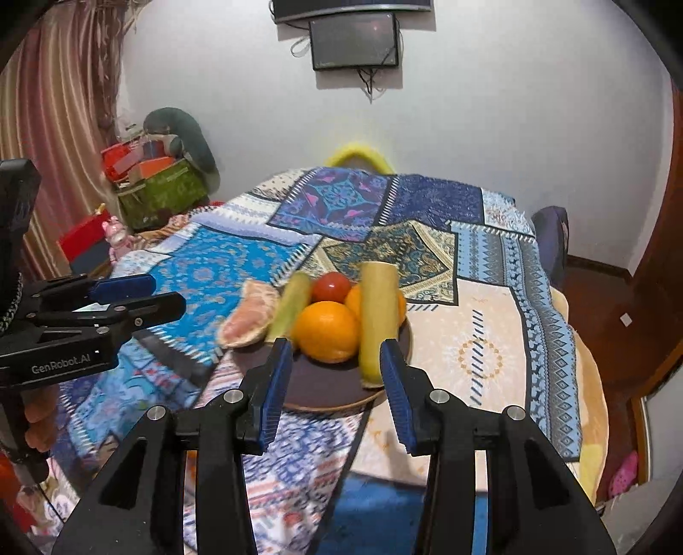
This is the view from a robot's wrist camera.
[request] Distance of the spot at pixel (x=519, y=165) from the lens in cm?
[reply] Roughly 98cm
[request] What's the distance to the spot at pixel (x=199, y=290) from the camera position in cm?
[reply] Roughly 36cm
[request] i need the depth for the spot at pixel (x=361, y=182)
(Unit: cm)
[reply] Roughly 58cm
[request] distance camera the spot at pixel (x=530, y=182)
(Unit: cm)
[reply] Roughly 101cm
[request] Estimate how far from the lens the spot at pixel (x=405, y=119) is. (Unit: cm)
[reply] Roughly 104cm
[request] What is the distance between the camera and the spot at pixel (x=419, y=159) in cm?
[reply] Roughly 115cm
[request] How far is the spot at pixel (x=405, y=119) from the spot at pixel (x=199, y=290) in cm?
[reply] Roughly 117cm
[request] So how far away from us is the spot at pixel (x=481, y=135) in this picture in cm?
[reply] Roughly 97cm
